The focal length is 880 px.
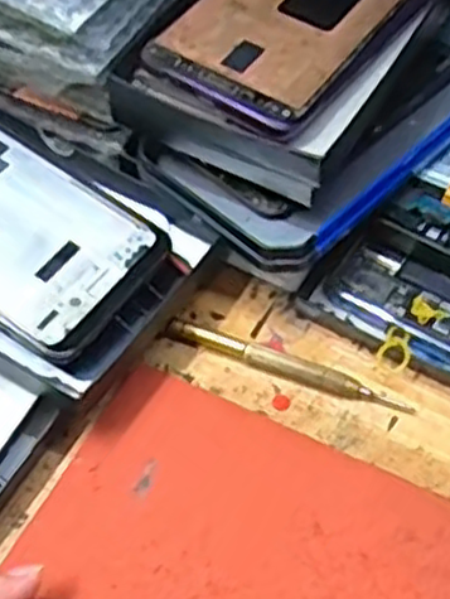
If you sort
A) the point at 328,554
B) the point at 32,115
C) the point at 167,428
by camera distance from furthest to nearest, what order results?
1. the point at 32,115
2. the point at 167,428
3. the point at 328,554

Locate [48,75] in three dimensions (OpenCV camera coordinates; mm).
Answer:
(-72, -91, 371)

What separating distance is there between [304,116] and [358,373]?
107 mm

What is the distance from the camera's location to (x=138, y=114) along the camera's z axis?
15.14 inches

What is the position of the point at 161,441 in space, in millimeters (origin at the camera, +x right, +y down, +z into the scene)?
(-25, 56, 345)

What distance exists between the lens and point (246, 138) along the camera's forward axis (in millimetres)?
366

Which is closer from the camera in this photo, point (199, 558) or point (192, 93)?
point (199, 558)

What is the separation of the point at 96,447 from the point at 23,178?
115 mm

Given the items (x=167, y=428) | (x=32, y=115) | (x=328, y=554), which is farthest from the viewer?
(x=32, y=115)

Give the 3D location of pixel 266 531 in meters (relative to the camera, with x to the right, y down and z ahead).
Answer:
(0.015, 0.086, 0.322)

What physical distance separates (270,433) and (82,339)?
8.2 cm

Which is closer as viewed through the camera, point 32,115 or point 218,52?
point 218,52

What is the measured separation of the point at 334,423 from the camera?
1.159ft

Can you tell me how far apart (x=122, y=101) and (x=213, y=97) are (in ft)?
0.159

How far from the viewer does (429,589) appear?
0.307 m

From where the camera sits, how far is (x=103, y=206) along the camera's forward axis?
370 millimetres

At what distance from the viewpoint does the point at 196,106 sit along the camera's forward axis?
35.6 cm

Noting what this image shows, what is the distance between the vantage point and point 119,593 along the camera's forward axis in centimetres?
30.8

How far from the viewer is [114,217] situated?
1.206ft

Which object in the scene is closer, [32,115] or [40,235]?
[40,235]

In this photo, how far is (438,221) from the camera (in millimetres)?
364

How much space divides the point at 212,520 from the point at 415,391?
10.1 cm

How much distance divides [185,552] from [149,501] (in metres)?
0.025
